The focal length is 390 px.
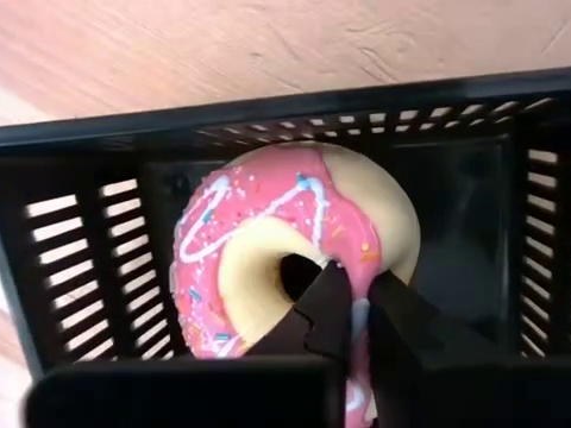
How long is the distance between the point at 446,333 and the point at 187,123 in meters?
0.067

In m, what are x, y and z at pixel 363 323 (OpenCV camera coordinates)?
(0.018, 0.026, 0.089)

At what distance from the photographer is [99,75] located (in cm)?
14.7

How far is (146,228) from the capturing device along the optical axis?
5.84 inches

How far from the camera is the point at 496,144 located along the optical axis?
0.396 ft

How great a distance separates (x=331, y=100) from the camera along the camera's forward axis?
0.256 ft

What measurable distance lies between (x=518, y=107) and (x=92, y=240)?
127 mm

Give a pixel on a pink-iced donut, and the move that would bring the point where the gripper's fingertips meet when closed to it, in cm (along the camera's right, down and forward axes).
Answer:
[263, 257], offset (-2.7, -0.5, 0.7)

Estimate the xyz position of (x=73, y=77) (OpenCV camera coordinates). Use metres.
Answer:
(-0.078, -0.051, 0.150)

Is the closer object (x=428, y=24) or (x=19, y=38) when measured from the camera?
(x=428, y=24)

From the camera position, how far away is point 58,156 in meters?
0.113

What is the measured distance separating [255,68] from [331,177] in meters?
0.056

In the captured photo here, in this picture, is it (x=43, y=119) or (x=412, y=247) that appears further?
(x=43, y=119)

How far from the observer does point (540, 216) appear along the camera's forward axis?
0.112 metres

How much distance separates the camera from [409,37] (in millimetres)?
120

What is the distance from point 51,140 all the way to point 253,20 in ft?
0.242

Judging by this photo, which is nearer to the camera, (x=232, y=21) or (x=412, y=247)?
(x=412, y=247)

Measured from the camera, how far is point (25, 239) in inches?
4.31

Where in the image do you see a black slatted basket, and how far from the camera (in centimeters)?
[83,238], 12.5 centimeters
